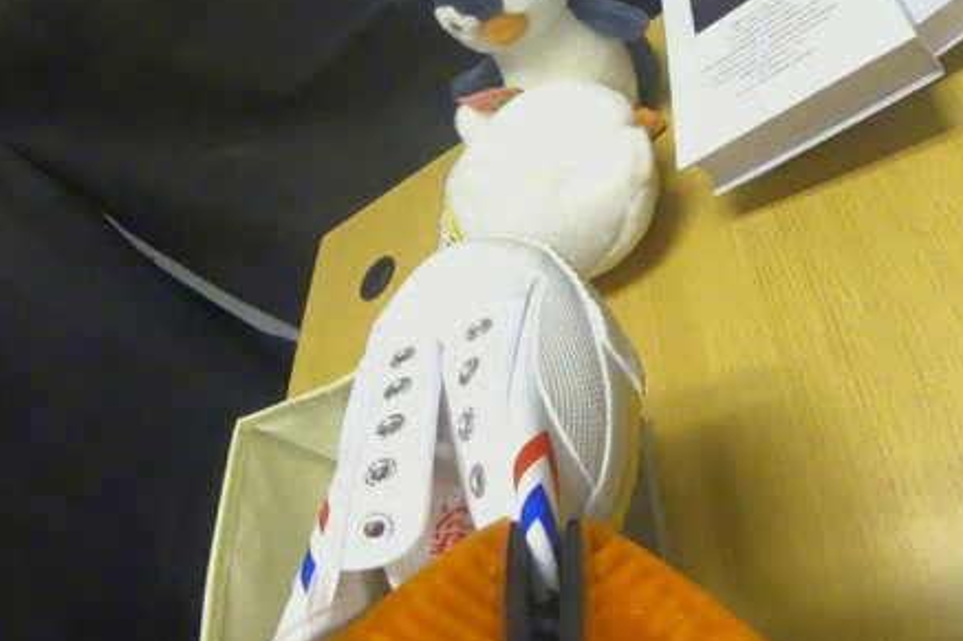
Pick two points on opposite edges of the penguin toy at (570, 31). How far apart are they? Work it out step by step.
Real size ≈ 14.7 cm
Edges: (449, 34), (645, 30)
Size in pixels = sqrt((645 - 449)^2 + (34 - 30)^2) = 196 px
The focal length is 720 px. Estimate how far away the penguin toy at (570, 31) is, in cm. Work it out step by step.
Distance from the camera = focal length * real size / size in pixels = 720 * 14.7 / 196 = 54.0 cm
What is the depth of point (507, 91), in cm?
51.8
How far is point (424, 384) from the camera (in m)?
0.171
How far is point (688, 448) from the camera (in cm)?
38.7
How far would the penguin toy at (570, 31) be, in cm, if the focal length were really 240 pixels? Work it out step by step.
Distance from the camera = focal length * real size / size in pixels = 240 * 14.7 / 196 = 18.0 cm
